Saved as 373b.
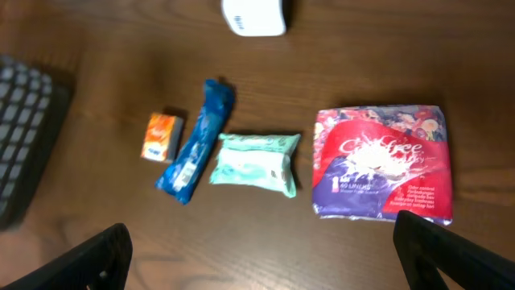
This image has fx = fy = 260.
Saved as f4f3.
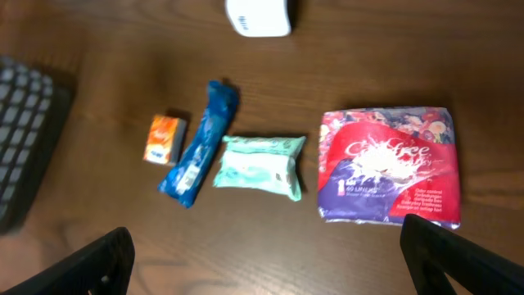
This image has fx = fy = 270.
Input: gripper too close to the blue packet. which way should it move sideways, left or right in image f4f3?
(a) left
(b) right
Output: b
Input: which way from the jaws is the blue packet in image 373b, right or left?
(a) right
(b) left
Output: b
